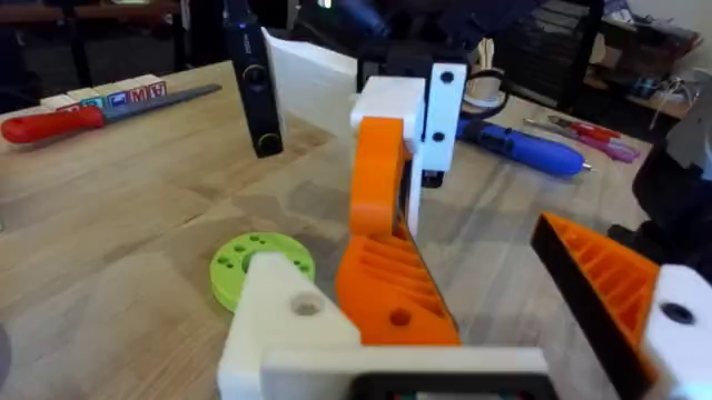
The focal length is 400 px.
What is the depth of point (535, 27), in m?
1.658
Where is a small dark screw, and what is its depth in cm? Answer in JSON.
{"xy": [446, 77], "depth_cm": 22.9}
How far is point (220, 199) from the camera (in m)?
0.443
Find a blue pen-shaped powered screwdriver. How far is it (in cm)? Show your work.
Location: (545, 155)
Opposite edges: (520, 161), (529, 135)
Size in pixels = √((529 - 520)² + (161 - 135)²) = 28 px
Physical size ≈ 4.2 cm
Depth = focal length × physical size / size in pixels = 400 × 4.2 / 28 = 60.0 cm
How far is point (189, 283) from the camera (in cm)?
34.6
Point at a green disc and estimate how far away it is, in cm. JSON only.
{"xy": [230, 259], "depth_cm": 35.0}
